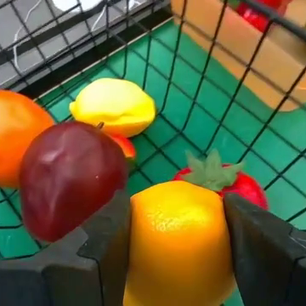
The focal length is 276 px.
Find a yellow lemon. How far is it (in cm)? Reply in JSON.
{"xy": [114, 108], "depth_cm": 21.2}
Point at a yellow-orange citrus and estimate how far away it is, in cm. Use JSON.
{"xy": [178, 242], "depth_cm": 8.6}
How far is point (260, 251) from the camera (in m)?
0.075
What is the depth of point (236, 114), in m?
0.256
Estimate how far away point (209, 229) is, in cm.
8.9
